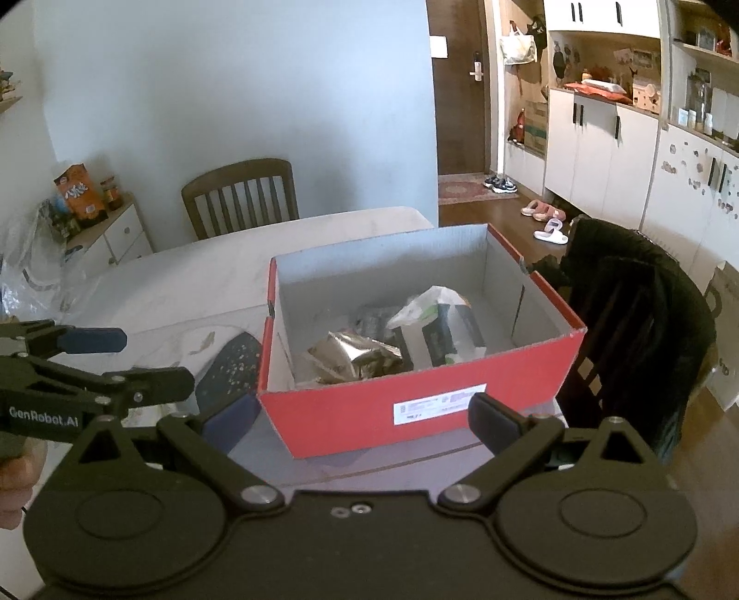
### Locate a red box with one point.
x=416, y=406

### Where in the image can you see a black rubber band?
not found

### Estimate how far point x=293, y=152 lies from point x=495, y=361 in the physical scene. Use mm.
1232

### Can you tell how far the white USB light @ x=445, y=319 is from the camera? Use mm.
not in this picture

